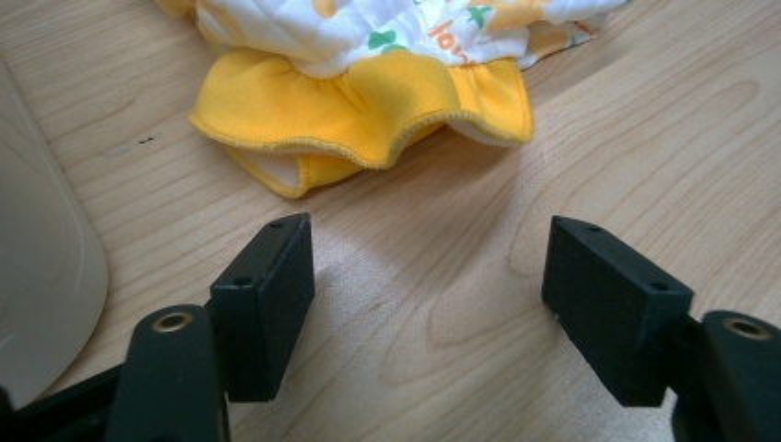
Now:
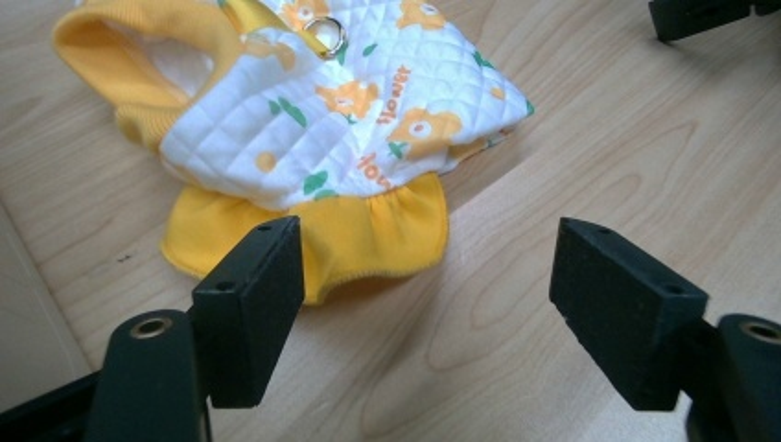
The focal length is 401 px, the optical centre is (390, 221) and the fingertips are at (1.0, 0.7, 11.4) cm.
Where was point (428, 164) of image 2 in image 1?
[508, 47]
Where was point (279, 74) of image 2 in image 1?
out of view
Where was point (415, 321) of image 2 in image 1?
[492, 220]
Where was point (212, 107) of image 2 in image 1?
out of view
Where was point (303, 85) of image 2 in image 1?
out of view
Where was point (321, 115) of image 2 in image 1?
out of view
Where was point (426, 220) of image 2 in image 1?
[507, 106]
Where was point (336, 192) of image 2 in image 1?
[407, 48]
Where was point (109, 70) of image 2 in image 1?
out of view
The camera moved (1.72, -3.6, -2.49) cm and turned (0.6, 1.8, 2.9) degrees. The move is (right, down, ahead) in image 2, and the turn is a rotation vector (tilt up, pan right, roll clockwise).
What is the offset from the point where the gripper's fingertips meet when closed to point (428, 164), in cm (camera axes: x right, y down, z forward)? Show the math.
In image 1: (508, 47)
Lens distortion: small
With the camera's turn undone = (508, 47) rotated by (-0.6, -1.8, -2.9) degrees = (485, 48)
Parallax in y = 48 - 164 = -116 px
Pixels from centre = 48 - 221 = -173 px
Depth = (focal length × move down - pixels from centre × move ahead) / parallax = (401 × (-3.6) - (-173) × (-2.49)) / (-116) = (-1443.6 - 430.77) / (-116) = -1874.37 / (-116) = 16.2 cm
Right of the camera = (x - centre x) × depth / focal length = (428 - 390) × 16.2 / 401 = 1.5 cm
Down from the camera = (y - centre y) × depth / focal length = (164 - 221) × 16.2 / 401 = -2.3 cm
From the fingertips = (right, down, depth) - fingertips = (1.5, -2.3, 16.2) - (1.0, 0.7, 11.4) = (0.5, -3.0, 4.8) cm
Between the fingers? no
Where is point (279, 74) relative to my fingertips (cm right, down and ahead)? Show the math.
In image 1: out of view, so can't triangulate
Depth ≈ 15.2 cm
Right of the camera = (x - centre x) × depth / focal length = (279 - 390) × 15.2 / 401 = -4.2 cm
Down from the camera = (y - centre y) × depth / focal length = (74 - 221) × 15.2 / 401 = -5.6 cm
From the fingertips = (right, down, depth) - fingertips = (-4.2, -5.6, 15.2) - (1.0, 0.7, 11.4) = (-5.2, -6.3, 3.8) cm
Between the fingers? no
